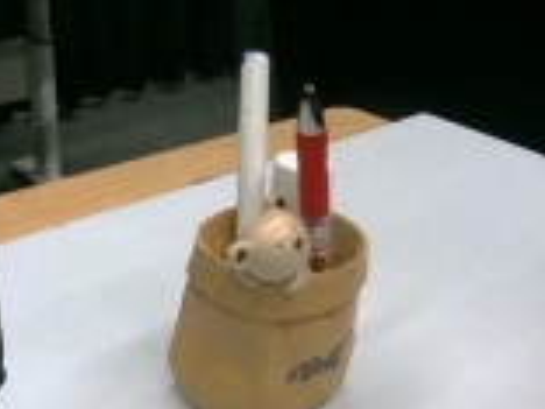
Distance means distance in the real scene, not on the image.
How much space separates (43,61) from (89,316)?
5.312 feet

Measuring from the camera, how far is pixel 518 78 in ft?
3.979

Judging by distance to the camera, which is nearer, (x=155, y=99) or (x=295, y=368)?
(x=295, y=368)

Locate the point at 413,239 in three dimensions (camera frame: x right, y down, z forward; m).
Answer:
(0.093, 0.024, 0.506)

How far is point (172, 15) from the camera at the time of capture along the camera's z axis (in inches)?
109.93

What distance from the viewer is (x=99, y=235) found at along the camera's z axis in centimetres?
47.2

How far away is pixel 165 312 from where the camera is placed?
1.316 ft

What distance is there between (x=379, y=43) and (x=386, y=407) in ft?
3.935

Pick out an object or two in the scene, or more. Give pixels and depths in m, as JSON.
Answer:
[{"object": "tan pouch", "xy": [270, 337], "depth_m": 0.300}]

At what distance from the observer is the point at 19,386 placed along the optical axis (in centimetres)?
33.8

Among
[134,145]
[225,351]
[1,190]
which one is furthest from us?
[134,145]

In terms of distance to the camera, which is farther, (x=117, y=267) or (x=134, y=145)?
(x=134, y=145)

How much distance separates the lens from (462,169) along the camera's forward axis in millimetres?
628

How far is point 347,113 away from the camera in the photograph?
789 millimetres

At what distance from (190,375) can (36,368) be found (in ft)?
0.268

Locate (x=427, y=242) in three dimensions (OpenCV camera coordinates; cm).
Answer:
(10.2, 2.6, 50.1)

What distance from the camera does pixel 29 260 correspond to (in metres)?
0.438

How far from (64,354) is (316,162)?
170mm
